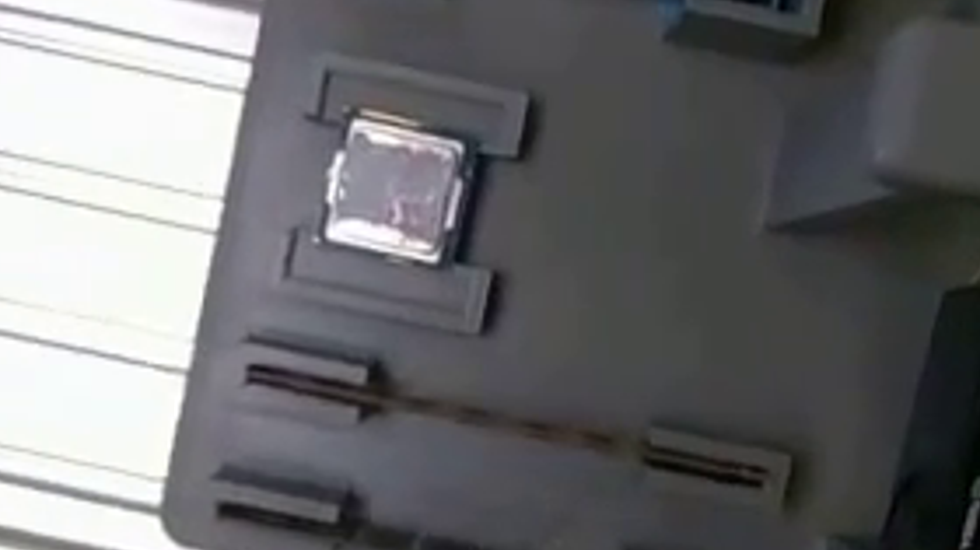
How broad is the square silver processor seen at (x=393, y=176), in cm? Use a full sentence.
Measured across, the square silver processor seen at (x=393, y=176) comes to 3.5 cm.
